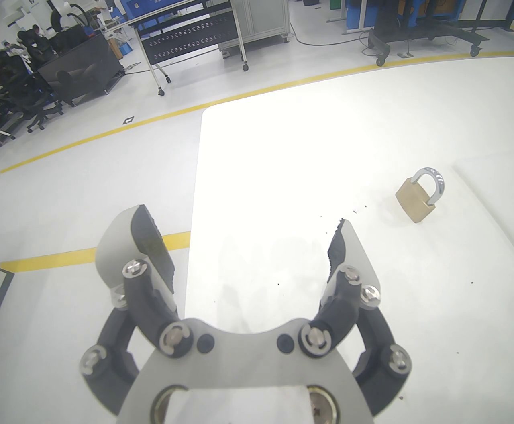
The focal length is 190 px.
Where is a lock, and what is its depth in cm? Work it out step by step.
Position in the image: (417, 198)
Edge pixels: (403, 209), (440, 175)
Size in pixels = √((440 − 403)² + (209 − 175)²) = 50 px
Physical size ≈ 5.5 cm
Depth = focal length × physical size / size in pixels = 190 × 5.5 / 50 = 20.9 cm
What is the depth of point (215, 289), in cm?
23.5
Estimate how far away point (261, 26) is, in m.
2.200
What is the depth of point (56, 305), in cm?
102.2
